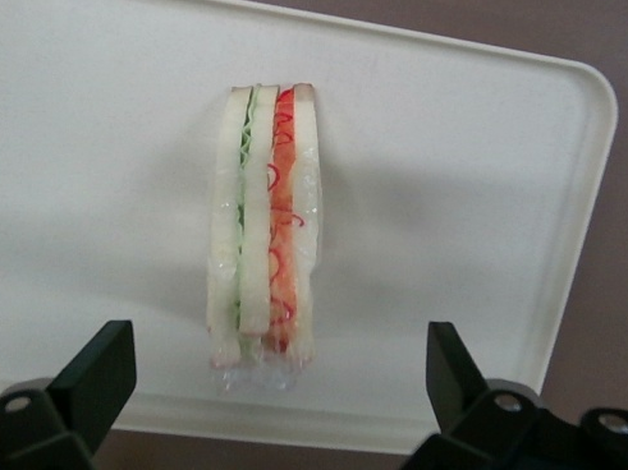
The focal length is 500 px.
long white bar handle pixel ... Not in this picture
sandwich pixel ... column 262, row 227
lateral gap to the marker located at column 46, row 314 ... Not in view
